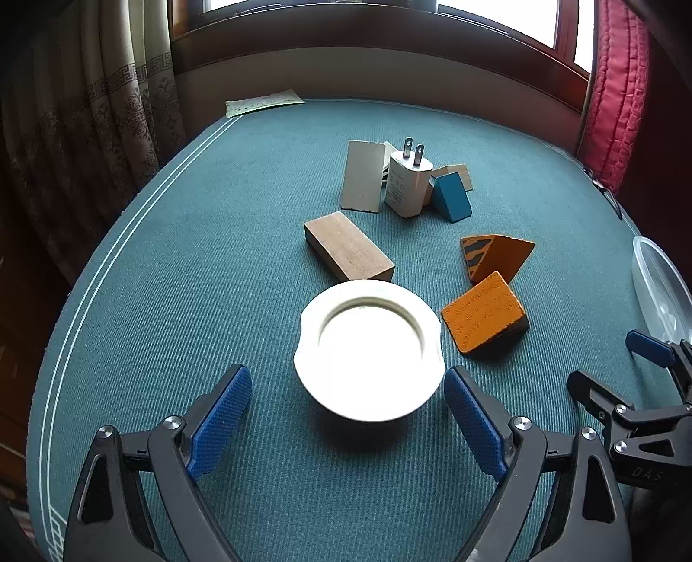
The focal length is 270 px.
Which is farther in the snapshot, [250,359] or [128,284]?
[128,284]

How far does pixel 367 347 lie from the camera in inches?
4.49

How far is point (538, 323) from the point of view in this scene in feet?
0.470

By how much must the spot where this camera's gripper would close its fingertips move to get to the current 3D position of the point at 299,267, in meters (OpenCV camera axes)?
(-0.029, -0.050, 0.033)

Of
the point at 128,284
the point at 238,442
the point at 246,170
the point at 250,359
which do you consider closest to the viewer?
the point at 238,442

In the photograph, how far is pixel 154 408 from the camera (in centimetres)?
10.4

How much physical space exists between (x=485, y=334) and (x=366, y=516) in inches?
4.20

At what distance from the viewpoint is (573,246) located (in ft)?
0.639

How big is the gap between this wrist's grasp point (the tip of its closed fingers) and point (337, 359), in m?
0.022

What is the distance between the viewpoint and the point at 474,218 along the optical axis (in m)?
0.204

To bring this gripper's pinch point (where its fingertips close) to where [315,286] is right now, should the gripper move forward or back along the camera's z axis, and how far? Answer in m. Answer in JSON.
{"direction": "forward", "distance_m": 0.025}

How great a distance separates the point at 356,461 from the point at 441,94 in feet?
2.142

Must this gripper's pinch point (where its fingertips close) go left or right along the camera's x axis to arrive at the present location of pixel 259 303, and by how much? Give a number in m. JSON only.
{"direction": "left", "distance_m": 0.049}

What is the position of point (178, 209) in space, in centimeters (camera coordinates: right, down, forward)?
(-15.4, -7.6, 20.2)

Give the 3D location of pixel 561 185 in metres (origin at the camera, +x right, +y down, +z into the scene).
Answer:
(0.324, -0.161, 0.279)

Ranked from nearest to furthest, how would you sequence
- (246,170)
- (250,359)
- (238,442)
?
1. (238,442)
2. (250,359)
3. (246,170)

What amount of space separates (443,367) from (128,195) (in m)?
0.792

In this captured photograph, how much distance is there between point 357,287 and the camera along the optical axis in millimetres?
127

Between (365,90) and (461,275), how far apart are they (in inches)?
20.57

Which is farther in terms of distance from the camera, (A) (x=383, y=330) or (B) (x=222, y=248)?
(B) (x=222, y=248)

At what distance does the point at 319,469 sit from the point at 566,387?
0.497 ft

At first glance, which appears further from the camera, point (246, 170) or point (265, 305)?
point (246, 170)

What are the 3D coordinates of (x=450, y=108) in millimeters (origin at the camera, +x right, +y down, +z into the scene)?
(232, -411, 457)

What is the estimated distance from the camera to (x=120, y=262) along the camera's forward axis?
0.534 ft

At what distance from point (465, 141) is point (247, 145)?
0.306m

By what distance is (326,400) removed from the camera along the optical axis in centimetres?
9.5

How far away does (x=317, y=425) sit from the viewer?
4.32 inches
